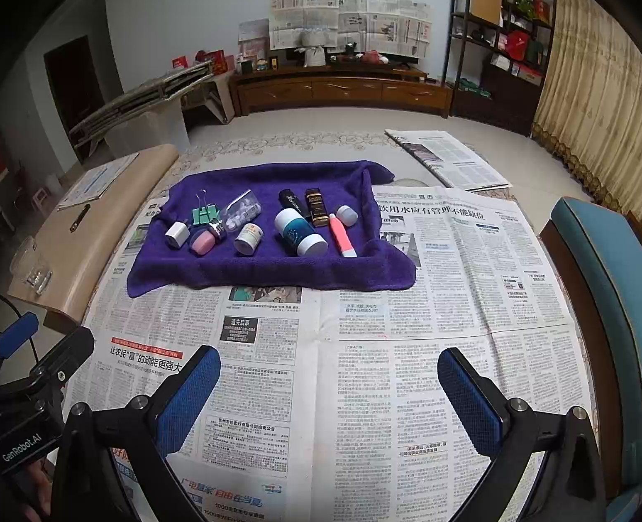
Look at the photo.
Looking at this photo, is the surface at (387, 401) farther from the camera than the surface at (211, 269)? No.
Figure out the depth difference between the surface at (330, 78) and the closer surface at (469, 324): 1387 mm.
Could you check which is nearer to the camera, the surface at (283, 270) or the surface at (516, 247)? The surface at (283, 270).
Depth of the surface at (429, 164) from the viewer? 454 mm.
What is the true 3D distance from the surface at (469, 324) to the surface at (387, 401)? 131 mm.
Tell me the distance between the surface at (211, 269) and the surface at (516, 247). 446 mm.
